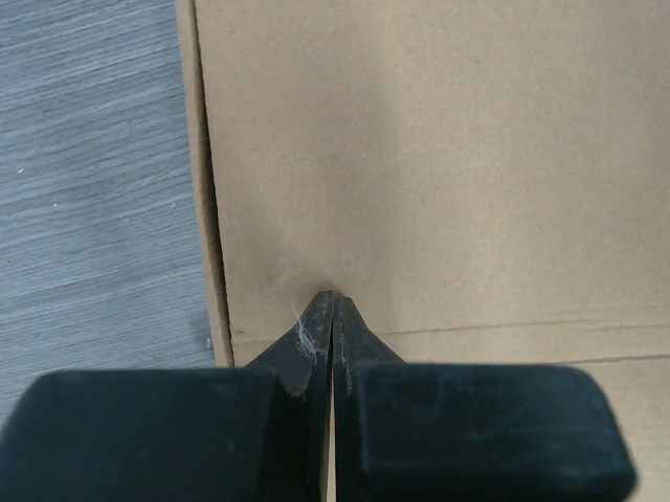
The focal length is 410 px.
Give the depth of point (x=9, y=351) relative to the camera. Around 21.3 cm
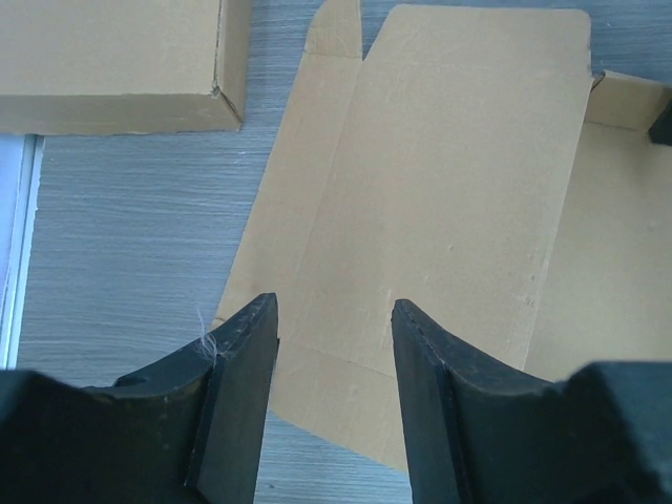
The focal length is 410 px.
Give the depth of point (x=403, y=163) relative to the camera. Around 34.1 cm
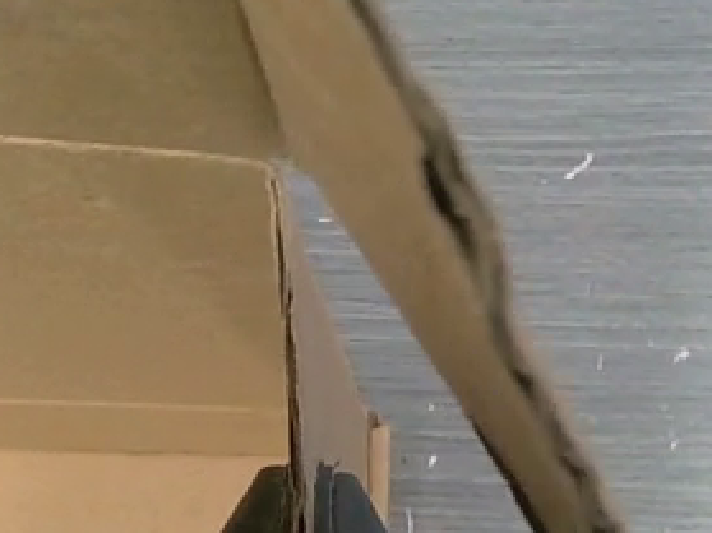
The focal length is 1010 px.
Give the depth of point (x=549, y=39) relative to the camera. Around 36.4 cm
